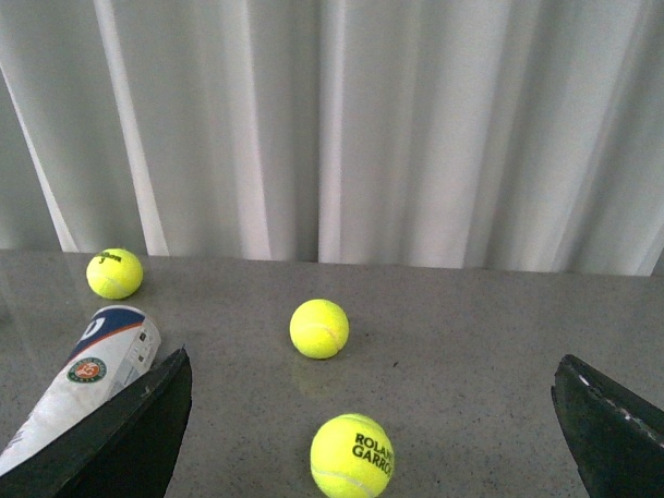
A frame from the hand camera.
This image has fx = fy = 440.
How far do I need to slide sideways to line up with the tennis can near (84, 380)? (Unit: millimetres) 222 millimeters left
How far in front of the tool tip does the tennis can near (84, 380) sit along the tool axis, ignoring sideways offset? (Unit: millimetres) 198 millimeters
